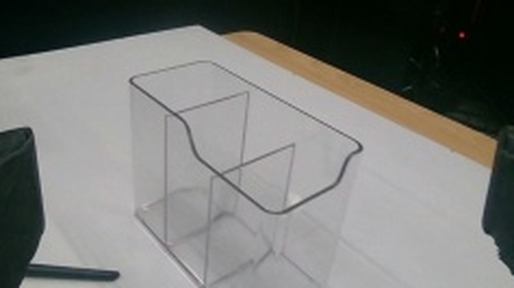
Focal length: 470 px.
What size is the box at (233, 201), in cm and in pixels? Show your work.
Physical size ≈ 13.2 cm
Edge pixels: (133, 147), (333, 256)
Apparent size = √((333 − 133)² + (256 − 147)²) = 228 px
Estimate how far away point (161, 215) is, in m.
0.290
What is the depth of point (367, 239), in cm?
31.6
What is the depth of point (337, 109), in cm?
48.1
